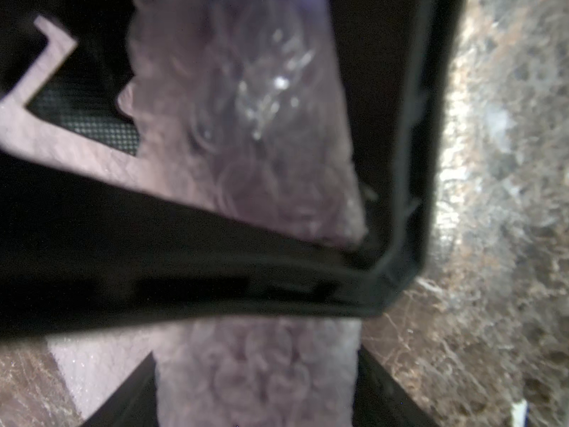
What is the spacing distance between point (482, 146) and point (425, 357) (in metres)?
0.080

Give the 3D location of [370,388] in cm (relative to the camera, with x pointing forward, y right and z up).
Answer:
(7.2, 2.4, -4.7)

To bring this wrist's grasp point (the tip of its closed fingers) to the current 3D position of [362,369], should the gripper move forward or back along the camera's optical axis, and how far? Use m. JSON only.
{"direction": "back", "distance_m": 0.022}

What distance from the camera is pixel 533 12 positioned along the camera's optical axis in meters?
0.071

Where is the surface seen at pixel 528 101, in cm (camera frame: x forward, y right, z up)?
(7.7, 6.9, 3.0)

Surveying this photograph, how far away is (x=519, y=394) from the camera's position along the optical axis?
10.2 cm

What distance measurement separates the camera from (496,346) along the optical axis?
9.9 cm

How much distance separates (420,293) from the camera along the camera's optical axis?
0.326 ft

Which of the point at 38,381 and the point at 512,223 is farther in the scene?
the point at 38,381

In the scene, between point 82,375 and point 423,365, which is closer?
point 423,365

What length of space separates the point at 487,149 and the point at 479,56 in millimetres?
26

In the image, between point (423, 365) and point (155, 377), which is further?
point (423, 365)

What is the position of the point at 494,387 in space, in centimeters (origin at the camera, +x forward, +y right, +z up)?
(10.4, 8.2, -6.4)

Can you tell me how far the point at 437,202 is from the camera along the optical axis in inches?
3.51

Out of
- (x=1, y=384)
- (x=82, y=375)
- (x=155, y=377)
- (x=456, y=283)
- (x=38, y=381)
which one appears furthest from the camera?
(x=1, y=384)

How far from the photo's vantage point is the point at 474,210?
8.7cm

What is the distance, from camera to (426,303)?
0.100 metres

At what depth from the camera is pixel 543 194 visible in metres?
0.082

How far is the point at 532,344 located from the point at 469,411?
3.8 cm

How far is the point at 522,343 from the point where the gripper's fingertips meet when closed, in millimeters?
96

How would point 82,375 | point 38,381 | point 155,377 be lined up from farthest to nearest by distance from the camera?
point 38,381
point 82,375
point 155,377

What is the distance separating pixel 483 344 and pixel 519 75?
87 millimetres

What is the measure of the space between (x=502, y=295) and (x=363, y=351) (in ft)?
0.173

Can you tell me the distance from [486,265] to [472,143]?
0.040 meters

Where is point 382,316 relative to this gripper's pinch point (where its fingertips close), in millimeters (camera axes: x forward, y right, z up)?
(11, 51, 10)

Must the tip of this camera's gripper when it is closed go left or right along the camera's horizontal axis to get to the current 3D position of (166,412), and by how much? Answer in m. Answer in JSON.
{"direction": "left", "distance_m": 0.024}

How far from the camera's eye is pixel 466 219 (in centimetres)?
8.9
